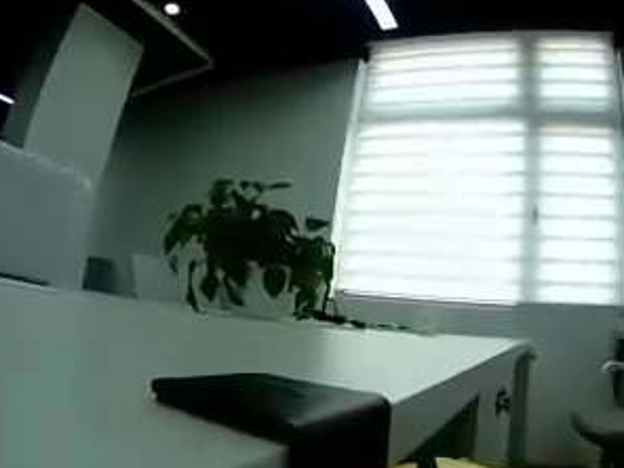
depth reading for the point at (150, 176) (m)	3.77
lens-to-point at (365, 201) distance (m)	2.74
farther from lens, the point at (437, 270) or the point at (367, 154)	point at (367, 154)
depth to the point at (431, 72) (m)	2.74
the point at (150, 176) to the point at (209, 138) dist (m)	0.71
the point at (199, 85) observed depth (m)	3.78
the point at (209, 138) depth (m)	3.50
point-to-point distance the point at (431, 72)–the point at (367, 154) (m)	0.70
